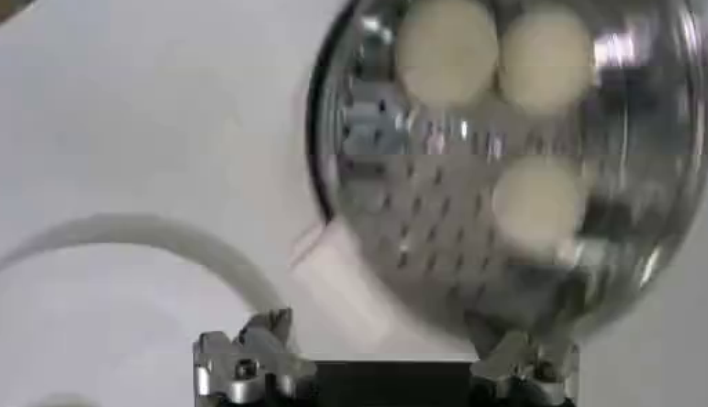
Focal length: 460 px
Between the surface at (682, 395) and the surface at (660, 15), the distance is 62 centimetres.
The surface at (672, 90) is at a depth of 35 centimetres.
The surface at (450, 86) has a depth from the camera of 34 centimetres.
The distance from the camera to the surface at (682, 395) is 68 centimetres.
